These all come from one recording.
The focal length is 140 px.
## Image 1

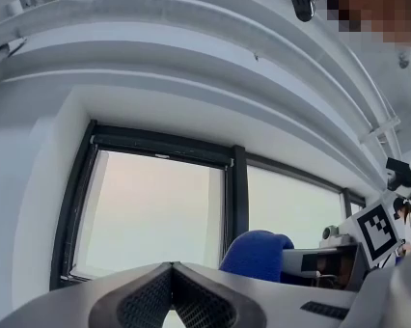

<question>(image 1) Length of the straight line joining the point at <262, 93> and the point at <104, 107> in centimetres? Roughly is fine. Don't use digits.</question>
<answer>eighty-nine centimetres</answer>
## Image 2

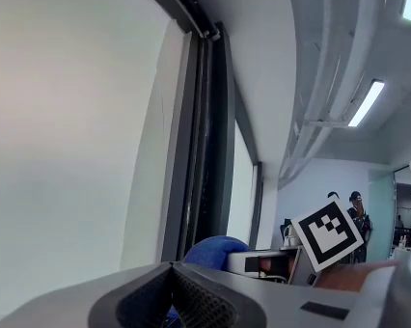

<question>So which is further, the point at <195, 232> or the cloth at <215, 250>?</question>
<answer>the point at <195, 232></answer>
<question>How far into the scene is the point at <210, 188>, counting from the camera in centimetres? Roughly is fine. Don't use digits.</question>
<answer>twenty-seven centimetres</answer>
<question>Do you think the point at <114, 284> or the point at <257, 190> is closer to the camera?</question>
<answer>the point at <114, 284></answer>
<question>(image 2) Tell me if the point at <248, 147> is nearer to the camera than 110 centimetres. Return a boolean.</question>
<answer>false</answer>
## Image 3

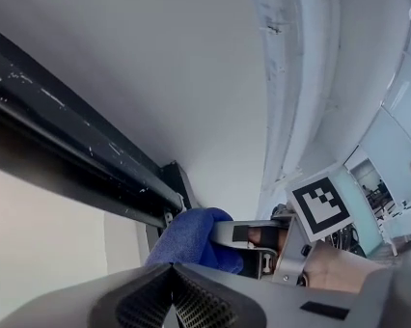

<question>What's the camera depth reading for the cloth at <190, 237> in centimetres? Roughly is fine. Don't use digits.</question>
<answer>thirteen centimetres</answer>
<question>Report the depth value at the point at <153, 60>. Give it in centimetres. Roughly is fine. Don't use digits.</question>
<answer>nineteen centimetres</answer>
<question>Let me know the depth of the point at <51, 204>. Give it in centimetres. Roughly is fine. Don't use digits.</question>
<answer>twelve centimetres</answer>
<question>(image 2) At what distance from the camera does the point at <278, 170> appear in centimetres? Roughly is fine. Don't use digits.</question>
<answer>two hundred twenty-six centimetres</answer>
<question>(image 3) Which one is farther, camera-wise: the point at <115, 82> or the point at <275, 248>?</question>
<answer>the point at <115, 82></answer>
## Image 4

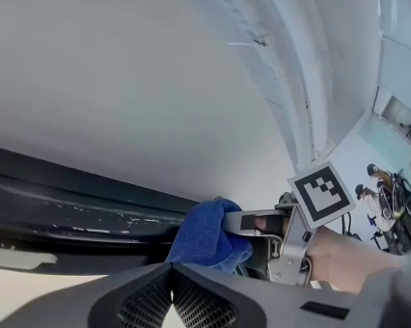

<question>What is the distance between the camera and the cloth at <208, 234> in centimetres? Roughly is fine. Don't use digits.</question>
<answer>sixteen centimetres</answer>
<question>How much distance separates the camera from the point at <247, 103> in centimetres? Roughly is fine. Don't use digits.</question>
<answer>twenty-eight centimetres</answer>
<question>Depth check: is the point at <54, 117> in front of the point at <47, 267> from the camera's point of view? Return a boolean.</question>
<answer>false</answer>
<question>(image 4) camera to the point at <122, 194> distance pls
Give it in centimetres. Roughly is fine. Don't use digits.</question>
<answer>twenty-three centimetres</answer>
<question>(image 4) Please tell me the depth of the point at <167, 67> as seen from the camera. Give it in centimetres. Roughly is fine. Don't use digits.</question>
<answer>eighteen centimetres</answer>
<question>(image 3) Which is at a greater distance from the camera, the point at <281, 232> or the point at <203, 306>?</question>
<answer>the point at <281, 232></answer>
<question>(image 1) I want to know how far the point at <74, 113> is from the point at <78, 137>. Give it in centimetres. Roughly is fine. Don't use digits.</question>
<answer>thirteen centimetres</answer>
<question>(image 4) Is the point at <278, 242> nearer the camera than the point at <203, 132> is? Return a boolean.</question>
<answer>true</answer>
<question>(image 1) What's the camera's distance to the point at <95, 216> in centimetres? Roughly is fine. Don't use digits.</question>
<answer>fifty-eight centimetres</answer>
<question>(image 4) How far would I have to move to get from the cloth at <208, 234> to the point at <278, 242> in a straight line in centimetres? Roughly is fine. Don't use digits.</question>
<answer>nine centimetres</answer>
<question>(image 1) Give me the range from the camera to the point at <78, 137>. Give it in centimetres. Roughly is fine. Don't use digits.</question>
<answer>fifty-nine centimetres</answer>
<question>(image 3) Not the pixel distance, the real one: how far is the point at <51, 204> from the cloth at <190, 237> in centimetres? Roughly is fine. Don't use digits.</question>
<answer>eighteen centimetres</answer>
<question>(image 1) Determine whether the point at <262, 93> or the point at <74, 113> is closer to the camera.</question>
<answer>the point at <74, 113></answer>
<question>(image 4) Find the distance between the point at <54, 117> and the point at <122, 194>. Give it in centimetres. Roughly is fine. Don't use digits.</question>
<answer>seventeen centimetres</answer>
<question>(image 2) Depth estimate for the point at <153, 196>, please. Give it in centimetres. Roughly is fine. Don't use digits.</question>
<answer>twenty-four centimetres</answer>
